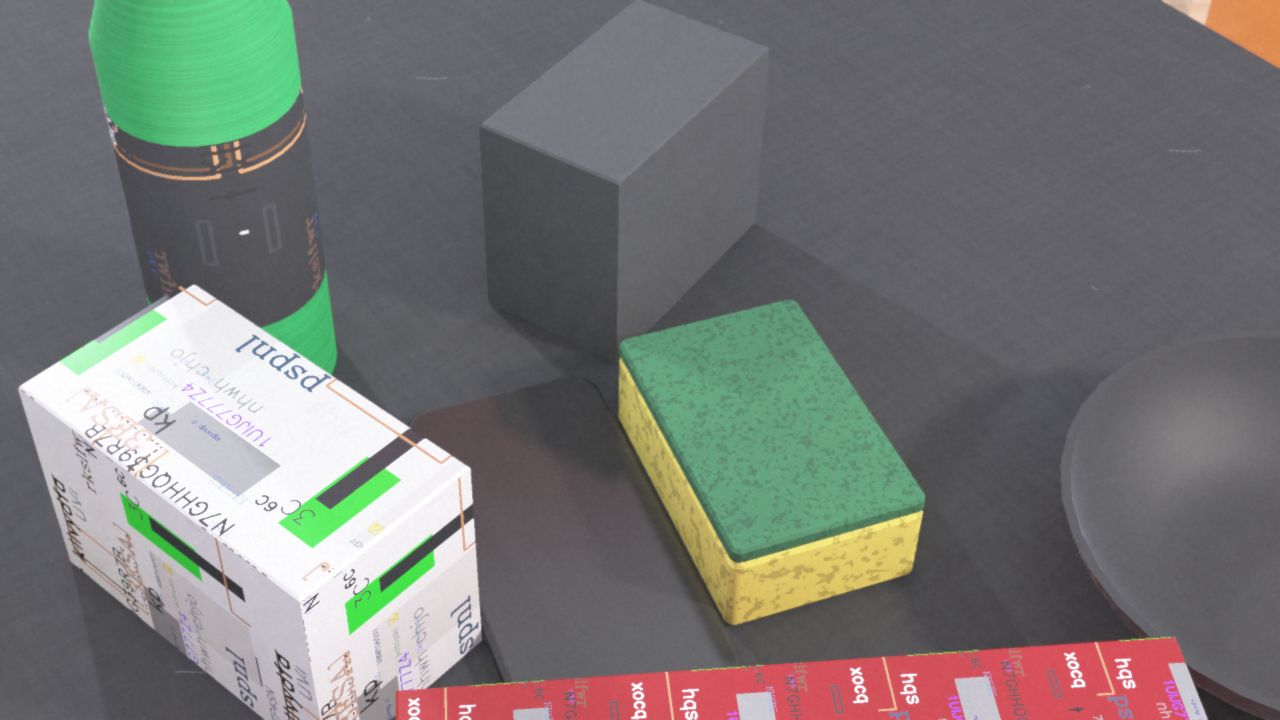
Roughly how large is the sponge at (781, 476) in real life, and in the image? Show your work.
Actual span ≈ 10.3 cm
Opposite edges: (701, 321), (842, 592)
Apparent span = √((842 - 701)² + (592 - 321)²) = 305 px
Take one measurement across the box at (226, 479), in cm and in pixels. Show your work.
Actual span ≈ 14.3 cm
Opposite edges: (72, 354), (453, 664)
Apparent span = √((453 - 72)² + (664 - 354)²) = 491 px
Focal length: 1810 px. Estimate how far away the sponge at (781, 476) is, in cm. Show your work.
Distance = focal length · actual span / apparent span = 1810 · 10.3 / 305 = 61.1 cm
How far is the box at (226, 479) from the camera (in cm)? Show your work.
Distance = focal length · actual span / apparent span = 1810 · 14.3 / 491 = 52.7 cm
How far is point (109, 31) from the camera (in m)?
0.522
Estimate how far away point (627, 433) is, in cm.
61.0
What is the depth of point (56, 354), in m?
0.637
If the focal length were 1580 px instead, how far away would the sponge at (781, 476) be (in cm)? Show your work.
Distance = focal length · actual span / apparent span = 1580 · 10.3 / 305 = 53.4 cm
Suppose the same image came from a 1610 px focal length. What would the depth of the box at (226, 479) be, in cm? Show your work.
Distance = focal length · actual span / apparent span = 1610 · 14.3 / 491 = 46.9 cm
